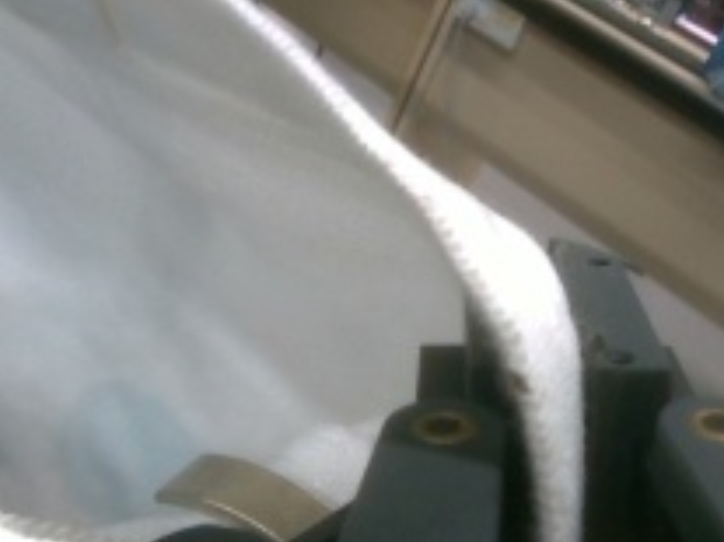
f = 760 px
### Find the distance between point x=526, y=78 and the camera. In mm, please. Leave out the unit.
1713

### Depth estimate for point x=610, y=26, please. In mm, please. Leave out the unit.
1586

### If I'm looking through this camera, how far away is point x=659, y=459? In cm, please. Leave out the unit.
6.7

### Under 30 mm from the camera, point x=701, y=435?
nope

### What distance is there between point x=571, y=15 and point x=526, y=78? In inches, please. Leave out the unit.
7.6

